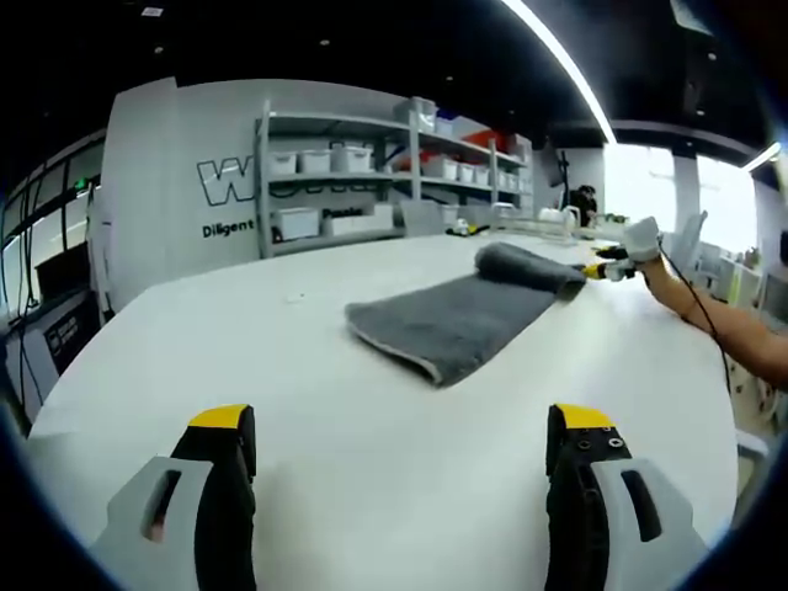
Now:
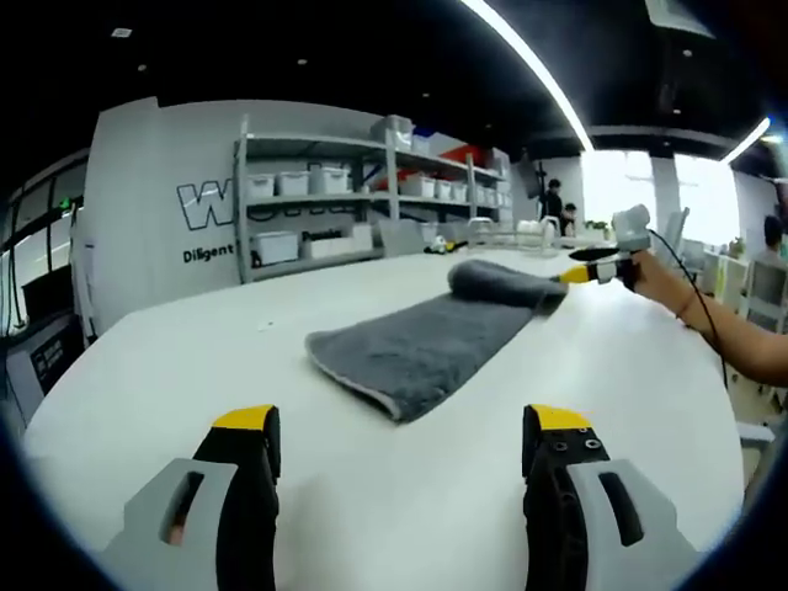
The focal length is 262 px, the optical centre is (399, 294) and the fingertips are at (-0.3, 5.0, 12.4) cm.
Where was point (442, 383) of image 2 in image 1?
[476, 353]
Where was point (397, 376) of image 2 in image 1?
[434, 345]
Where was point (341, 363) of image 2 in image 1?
[381, 332]
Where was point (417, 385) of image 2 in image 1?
[453, 354]
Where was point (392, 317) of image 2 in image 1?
[425, 291]
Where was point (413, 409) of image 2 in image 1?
[451, 374]
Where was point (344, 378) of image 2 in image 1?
[384, 345]
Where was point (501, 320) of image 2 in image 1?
[527, 301]
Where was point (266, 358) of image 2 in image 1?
[302, 328]
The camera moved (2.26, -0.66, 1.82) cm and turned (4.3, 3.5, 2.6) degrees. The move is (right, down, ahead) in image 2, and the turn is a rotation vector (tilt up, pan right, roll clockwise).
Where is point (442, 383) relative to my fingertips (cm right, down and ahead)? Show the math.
Same point in image 1: (476, 353)
Lens distortion: too large to triangulate
Depth ~ 20.1 cm
Right of the camera ~ 3.5 cm
Down from the camera ~ 7.2 cm
From the fingertips = (right, down, depth) - fingertips = (3.5, 7.2, 20.1) - (-0.3, 5.0, 12.4) = (3.8, 2.2, 7.7) cm
Between the fingers? no
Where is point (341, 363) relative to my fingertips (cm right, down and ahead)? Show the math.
Same point in image 1: (381, 332)
Lens distortion: too large to triangulate
Depth ~ 23.9 cm
Right of the camera ~ -5.5 cm
Down from the camera ~ 6.6 cm
From the fingertips = (right, down, depth) - fingertips = (-5.5, 6.6, 23.9) - (-0.3, 5.0, 12.4) = (-5.2, 1.6, 11.5) cm
Between the fingers? no
